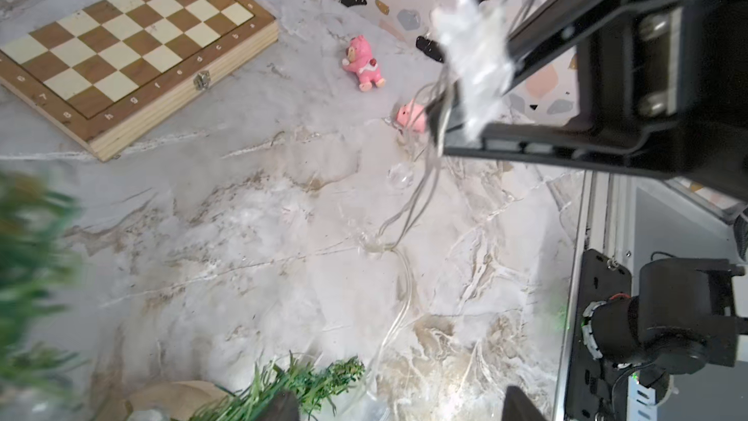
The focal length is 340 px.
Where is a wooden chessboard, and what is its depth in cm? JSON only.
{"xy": [109, 69], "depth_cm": 32.9}
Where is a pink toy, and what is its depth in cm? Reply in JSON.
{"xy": [358, 63], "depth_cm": 44.3}
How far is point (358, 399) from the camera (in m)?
0.308
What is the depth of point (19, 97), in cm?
30.3
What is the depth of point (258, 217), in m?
0.345
